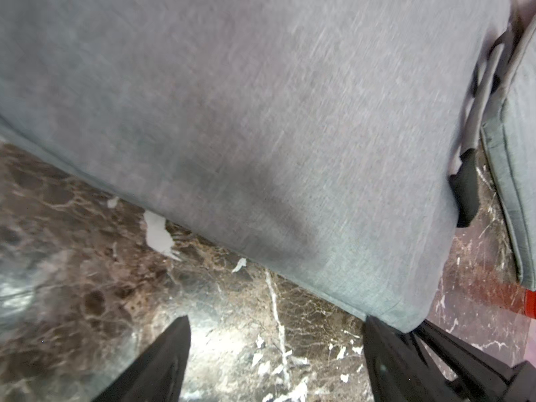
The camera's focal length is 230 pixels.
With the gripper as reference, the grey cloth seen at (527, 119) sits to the right.
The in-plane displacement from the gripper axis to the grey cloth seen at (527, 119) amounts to 34.0 cm to the right and 4.2 cm up.
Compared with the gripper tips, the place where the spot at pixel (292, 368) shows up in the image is lower.
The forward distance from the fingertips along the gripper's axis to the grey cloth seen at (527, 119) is 25.4 cm.
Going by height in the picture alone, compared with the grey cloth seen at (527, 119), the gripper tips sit lower.
